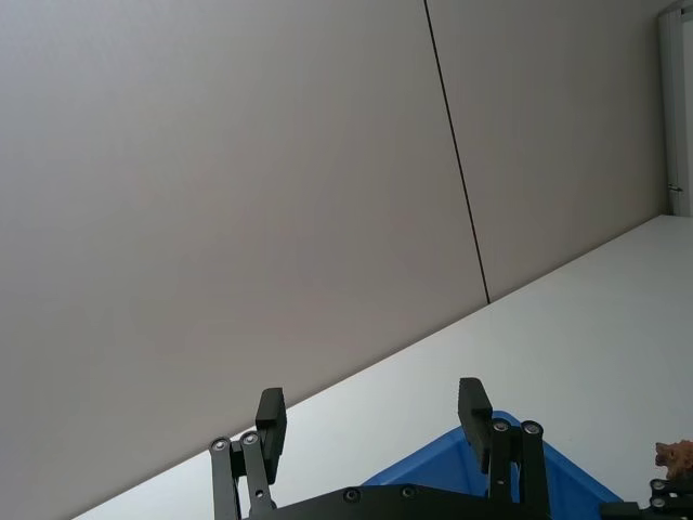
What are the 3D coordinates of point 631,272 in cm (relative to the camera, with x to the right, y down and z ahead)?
(44.5, 2.9, 66.4)

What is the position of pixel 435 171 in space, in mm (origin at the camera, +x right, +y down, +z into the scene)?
(125, -117, 608)

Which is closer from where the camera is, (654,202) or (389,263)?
(389,263)

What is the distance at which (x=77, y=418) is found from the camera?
1.556 feet

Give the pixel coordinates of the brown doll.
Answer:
(678,455)

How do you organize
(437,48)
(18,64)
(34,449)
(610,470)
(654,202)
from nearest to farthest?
(610,470) < (18,64) < (34,449) < (437,48) < (654,202)

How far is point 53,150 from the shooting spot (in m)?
0.43

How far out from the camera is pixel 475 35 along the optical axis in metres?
0.60

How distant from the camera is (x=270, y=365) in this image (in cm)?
55.9

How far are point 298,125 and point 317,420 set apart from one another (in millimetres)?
367

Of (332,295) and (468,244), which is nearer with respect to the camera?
(332,295)

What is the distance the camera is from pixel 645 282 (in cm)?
62.7

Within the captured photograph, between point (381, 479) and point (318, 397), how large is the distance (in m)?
0.25

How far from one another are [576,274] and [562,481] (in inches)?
18.67

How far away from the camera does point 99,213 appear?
0.45m

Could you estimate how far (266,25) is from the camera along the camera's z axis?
49.1 cm

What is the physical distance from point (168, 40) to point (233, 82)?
77 mm

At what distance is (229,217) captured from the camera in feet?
1.66
